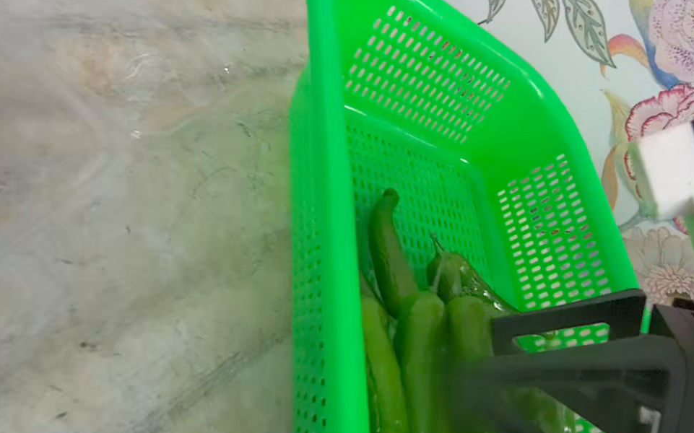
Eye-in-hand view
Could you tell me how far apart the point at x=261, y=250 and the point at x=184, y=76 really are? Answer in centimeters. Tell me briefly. Measured in 3D, the distance from the point at x=261, y=250 to the point at x=184, y=76 is 11.0 cm.
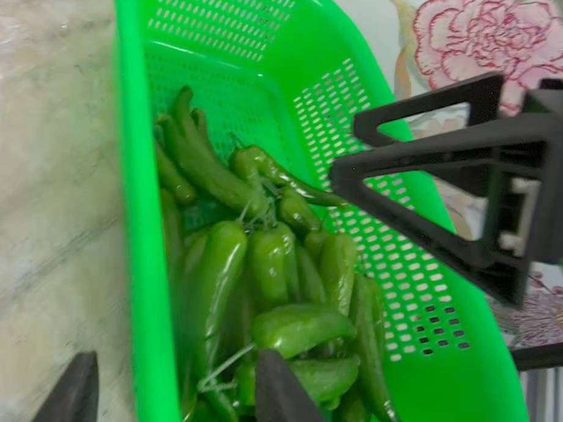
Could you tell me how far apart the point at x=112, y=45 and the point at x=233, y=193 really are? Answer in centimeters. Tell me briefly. Measured in 3D, the distance from the point at x=112, y=45 to the point at x=233, y=193 is 17.4 cm.
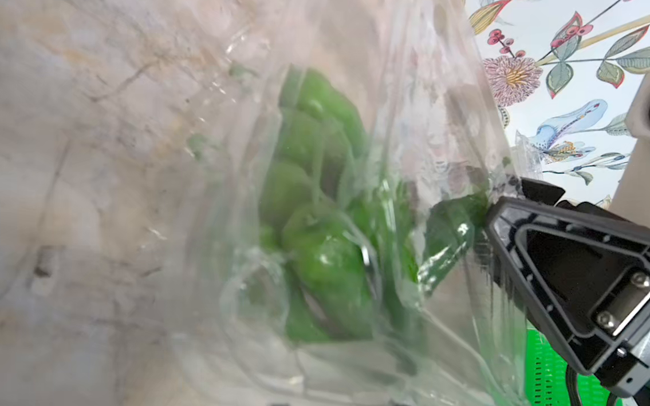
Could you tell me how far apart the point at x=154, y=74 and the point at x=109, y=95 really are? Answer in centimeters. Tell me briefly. Measured in 3D, the distance from the point at x=154, y=74 to the point at x=109, y=95 is 1.6 cm.
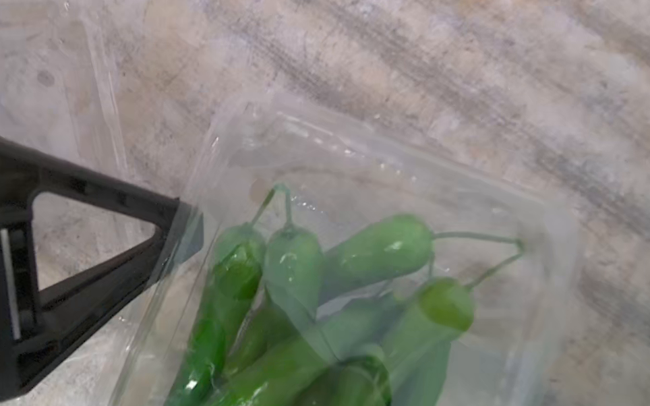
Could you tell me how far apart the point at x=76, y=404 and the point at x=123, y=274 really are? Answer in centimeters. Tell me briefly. Measured in 3D, the distance from the point at x=76, y=404 to the point at x=123, y=274 is 9.4 cm.
